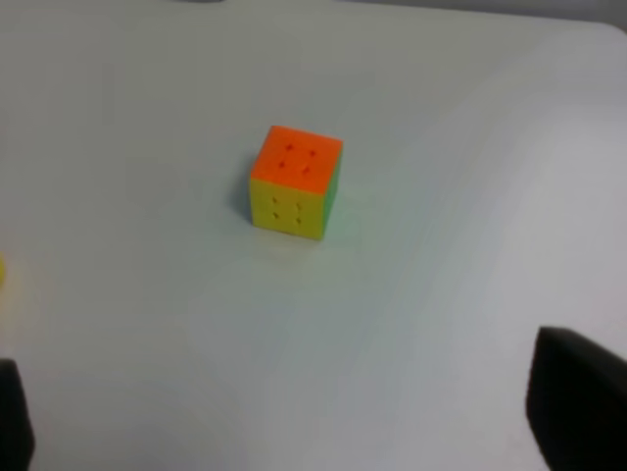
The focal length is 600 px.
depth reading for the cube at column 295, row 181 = 39.3cm
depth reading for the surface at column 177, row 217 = 44.4cm
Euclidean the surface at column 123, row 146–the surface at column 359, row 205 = 19.5cm
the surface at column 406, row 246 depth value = 42.9cm
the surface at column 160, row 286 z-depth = 41.1cm
